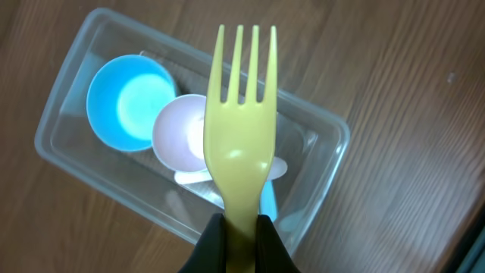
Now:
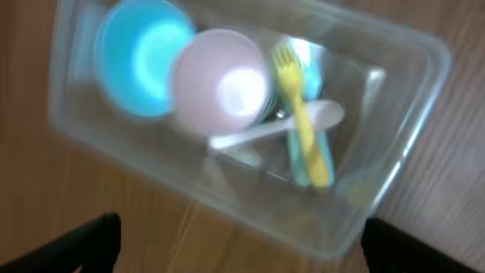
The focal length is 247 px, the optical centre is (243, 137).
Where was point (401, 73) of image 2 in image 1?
[329, 136]
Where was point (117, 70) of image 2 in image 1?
[102, 110]
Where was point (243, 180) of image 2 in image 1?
[202, 213]
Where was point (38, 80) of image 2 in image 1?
[15, 107]
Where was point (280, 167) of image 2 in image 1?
hidden
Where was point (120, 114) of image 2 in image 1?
[95, 146]
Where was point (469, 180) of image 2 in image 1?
[376, 221]
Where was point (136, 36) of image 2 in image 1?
[123, 83]
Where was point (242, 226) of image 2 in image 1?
hidden
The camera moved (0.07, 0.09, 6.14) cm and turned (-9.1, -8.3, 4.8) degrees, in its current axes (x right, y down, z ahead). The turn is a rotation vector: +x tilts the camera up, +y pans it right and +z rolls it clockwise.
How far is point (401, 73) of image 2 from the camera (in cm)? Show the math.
Match in image 1: (329, 136)
Lens distortion: small
Without the rotation = (329, 136) rotated by (9.1, 8.3, -4.8) degrees = (371, 86)
Disparity in x = 371 - 401 = -30 px
Pixels from centre = 371 - 243 = 128 px
Depth = (focal length * move right - pixels from centre * move ahead) / disparity = (247 * 0.07 - 128 * 6.14) / (-30) = (17.29 - 785.92) / (-30) = -768.63 / (-30) = 25.6 cm
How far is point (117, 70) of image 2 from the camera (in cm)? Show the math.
Match in image 1: (102, 110)
Lens distortion: small
Without the rotation = (102, 110) rotated by (9.1, 8.3, -4.8) degrees = (140, 83)
Disparity in x = 140 - 117 = 23 px
Pixels from centre = 140 - 243 = -103 px
Depth = (focal length * move right - pixels from centre * move ahead) / disparity = (247 * 0.07 - (-103) * 6.14) / 23 = (17.29 - (-632.42)) / 23 = 649.71 / 23 = 28.2 cm
